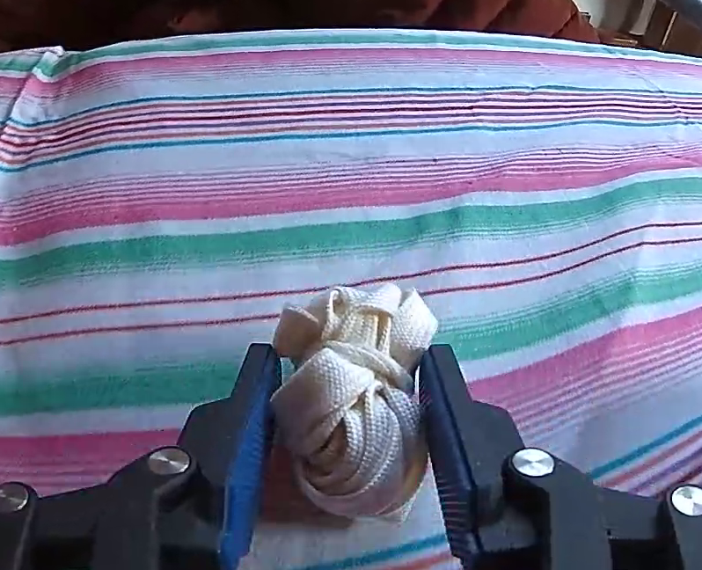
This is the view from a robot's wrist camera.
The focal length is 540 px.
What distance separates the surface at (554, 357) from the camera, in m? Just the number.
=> 0.156
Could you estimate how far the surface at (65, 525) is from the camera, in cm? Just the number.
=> 6.6
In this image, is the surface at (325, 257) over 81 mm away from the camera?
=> Yes
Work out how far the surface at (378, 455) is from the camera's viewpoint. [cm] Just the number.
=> 9.9
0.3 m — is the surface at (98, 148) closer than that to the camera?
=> Yes
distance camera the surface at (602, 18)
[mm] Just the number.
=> 1258
